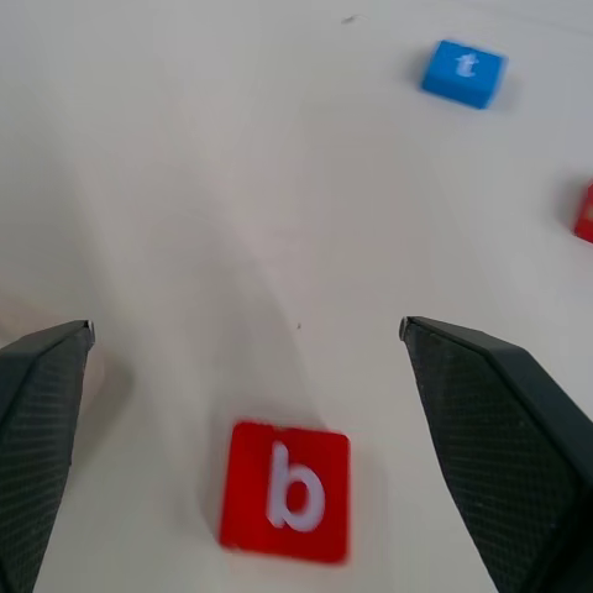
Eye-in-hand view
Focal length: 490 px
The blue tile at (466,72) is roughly 3 centimetres across.
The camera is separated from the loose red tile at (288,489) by 13 centimetres.
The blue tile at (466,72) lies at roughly 21 centimetres from the camera.
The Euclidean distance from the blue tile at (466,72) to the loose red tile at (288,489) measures 19 centimetres.
